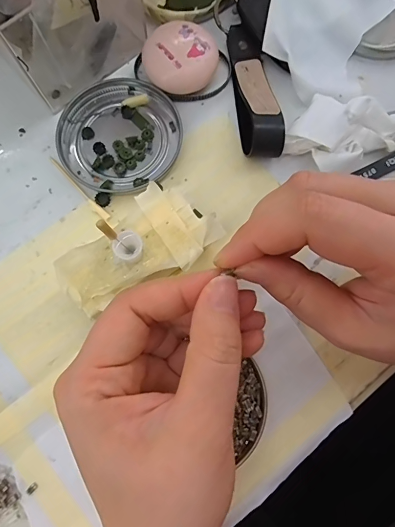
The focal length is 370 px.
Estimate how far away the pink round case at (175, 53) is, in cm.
24.5
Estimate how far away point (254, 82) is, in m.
0.227
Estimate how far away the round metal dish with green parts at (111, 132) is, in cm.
24.3
